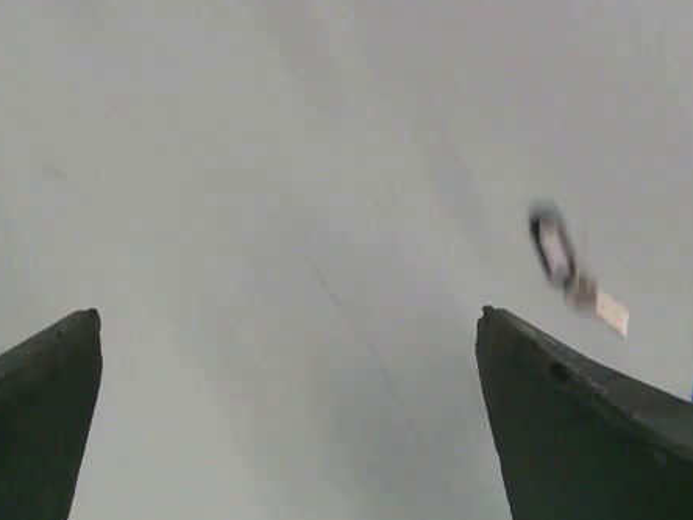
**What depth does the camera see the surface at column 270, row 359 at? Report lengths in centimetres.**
I'd say 36.3 cm.

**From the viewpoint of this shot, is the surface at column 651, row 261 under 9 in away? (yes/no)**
No

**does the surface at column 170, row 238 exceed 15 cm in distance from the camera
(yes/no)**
Yes

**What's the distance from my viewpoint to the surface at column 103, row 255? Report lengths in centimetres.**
The depth is 33.8 cm.

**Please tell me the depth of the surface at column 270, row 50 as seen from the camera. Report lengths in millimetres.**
405 mm.

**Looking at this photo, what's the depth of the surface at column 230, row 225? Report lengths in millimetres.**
About 370 mm.

